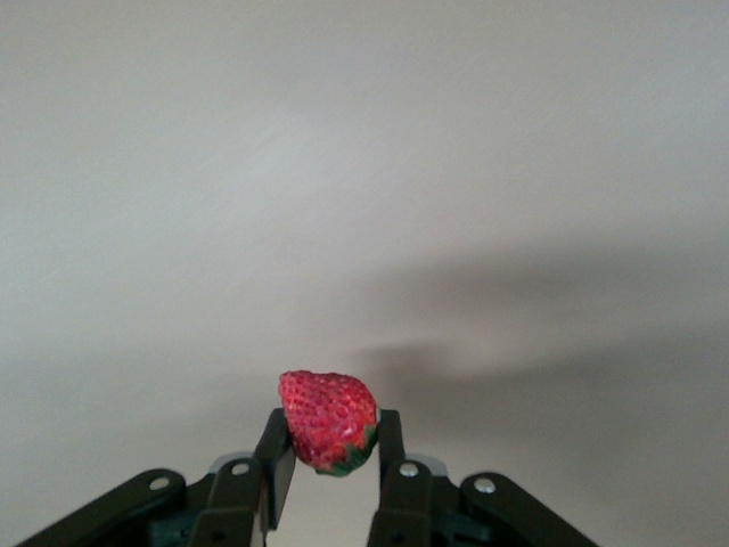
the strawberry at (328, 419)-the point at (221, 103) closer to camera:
the strawberry at (328, 419)
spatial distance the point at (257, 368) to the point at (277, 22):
170 millimeters
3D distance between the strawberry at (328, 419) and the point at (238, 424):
118 millimeters
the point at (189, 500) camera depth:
111 millimeters
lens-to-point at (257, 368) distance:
227 millimeters
